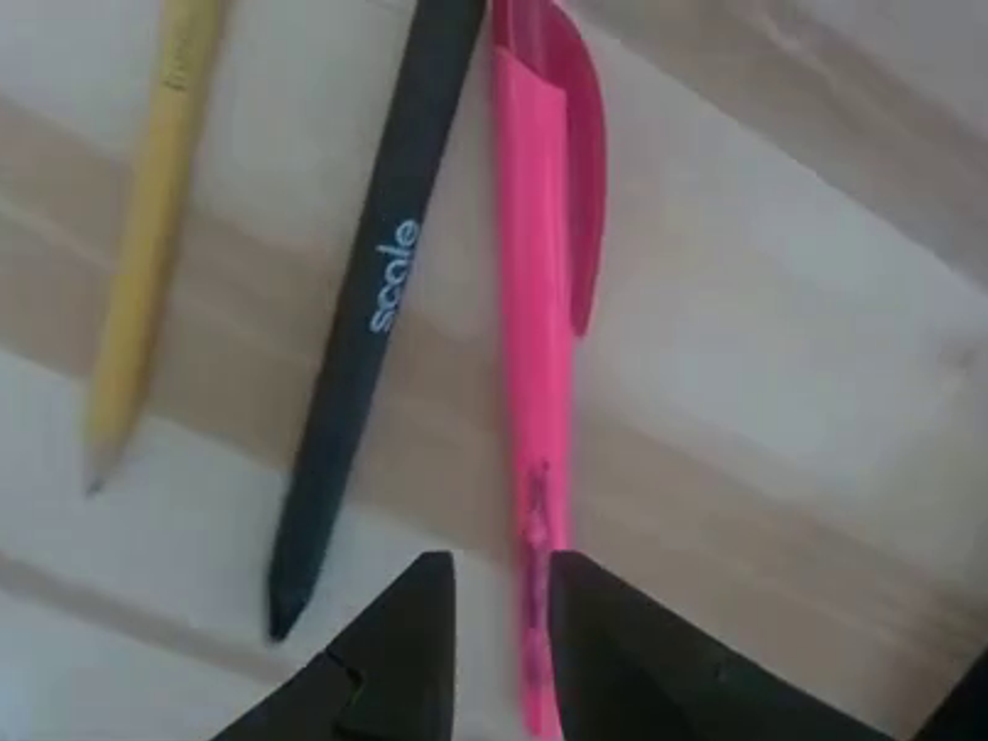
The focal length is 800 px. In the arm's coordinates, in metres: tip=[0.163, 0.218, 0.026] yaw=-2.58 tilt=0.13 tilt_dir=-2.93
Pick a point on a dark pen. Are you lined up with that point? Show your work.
Dark pen: pixel (378, 253)
Spot straight below the gripper: (458, 463)
Gap right in the picture ≈ -0.014 m
Gap up in the picture ≈ 0.040 m
Picture right, in the arm's axes = (cos(yaw), sin(yaw)) = (cos(-2.58), sin(-2.58)) = (-0.846, -0.533)
Picture up, in the arm's axes = (-sin(yaw), cos(yaw)) = (0.533, -0.846)
Move = gap right * picture right + gap up * picture up = -0.014 * (-0.846, -0.533) + 0.040 * (0.533, -0.846) = (0.033, -0.026) m
Target = tip + move = (0.163, 0.218) + (0.033, -0.026) = (0.196, 0.192) m
Distance to move = sqrt(0.033^2 + (-0.026)^2) = 0.042 m
Lined up (within 0.02 m)? 0.042 >= 0.02, so no
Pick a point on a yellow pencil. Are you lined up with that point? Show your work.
Yellow pencil: pixel (126, 310)
Spot straight below the gripper: (458, 463)
Gap right in the picture ≈ -0.055 m
Gap up in the picture ≈ 0.030 m
Picture right, in the arm's axes = (cos(yaw), sin(yaw)) = (cos(-2.58), sin(-2.58)) = (-0.846, -0.533)
Picture up, in the arm's axes = (-sin(yaw), cos(yaw)) = (0.533, -0.846)
Move = gap right * picture right + gap up * picture up = -0.055 * (-0.846, -0.533) + 0.030 * (0.533, -0.846) = (0.063, 0.004) m
Target = tip + move = (0.163, 0.218) + (0.063, 0.004) = (0.226, 0.222) m
Distance to move = sqrt(0.063^2 + 0.004^2) = 0.063 m
Lined up (within 0.02 m)? 0.063 >= 0.02, so no
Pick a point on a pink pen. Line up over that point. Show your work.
Pink pen: pixel (547, 77)
Spot straight below the gripper: (458, 463)
Gap right in the picture ≈ 0.013 m
Gap up in the picture ≈ 0.065 m
Picture right, in the arm's axes = (cos(yaw), sin(yaw)) = (cos(-2.58), sin(-2.58)) = (-0.846, -0.533)
Picture up, in the arm's axes = (-sin(yaw), cos(yaw)) = (0.533, -0.846)
Move = gap right * picture right + gap up * picture up = 0.013 * (-0.846, -0.533) + 0.065 * (0.533, -0.846) = (0.024, -0.062) m
Target = tip + move = (0.163, 0.218) + (0.024, -0.062) = (0.187, 0.156) m
Distance to move = sqrt(0.024^2 + (-0.062)^2) = 0.066 m
Lined up before moving (within 0.02 m)? 0.066 >= 0.02, so no
